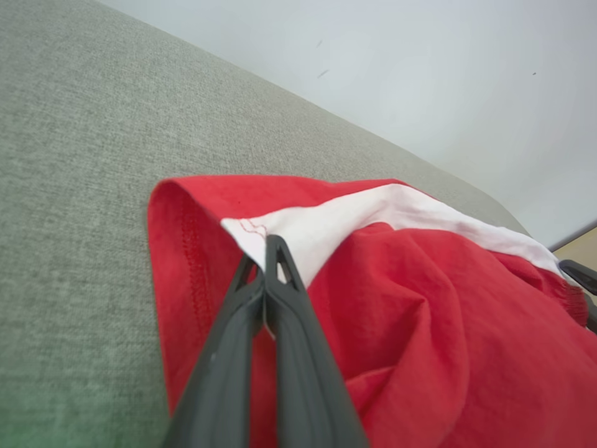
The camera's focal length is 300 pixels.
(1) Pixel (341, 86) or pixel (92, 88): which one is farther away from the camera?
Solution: pixel (341, 86)
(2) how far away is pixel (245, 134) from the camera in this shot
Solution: 7.6 inches
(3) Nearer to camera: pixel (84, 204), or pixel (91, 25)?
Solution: pixel (84, 204)
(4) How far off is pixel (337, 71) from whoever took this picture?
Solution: 19.3 inches
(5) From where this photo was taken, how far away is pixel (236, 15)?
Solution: 15.7 inches
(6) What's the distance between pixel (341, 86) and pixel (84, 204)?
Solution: 19.1 inches
